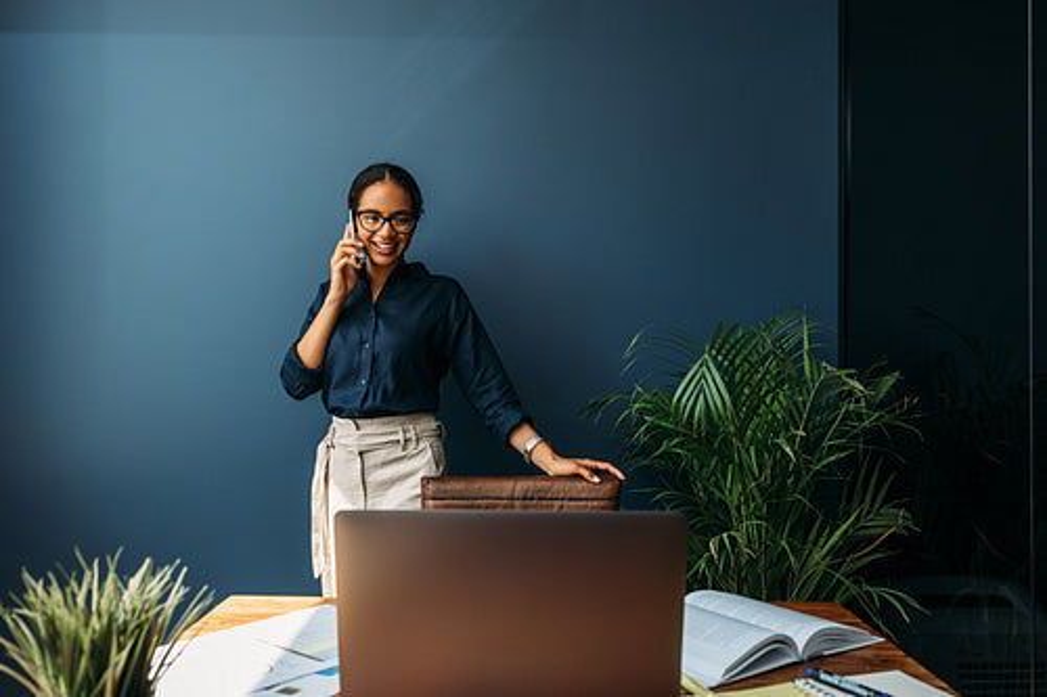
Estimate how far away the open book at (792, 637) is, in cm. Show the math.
Edges: (682, 629), (882, 640)
Real span ≈ 33.2 cm
Span in the image = √((882 - 682)² + (640 - 629)²) = 200 px
Focal length ≈ 830 px
Distance from the camera = focal length × real span / span in the image = 830 × 33.2 / 200 = 137.8 cm
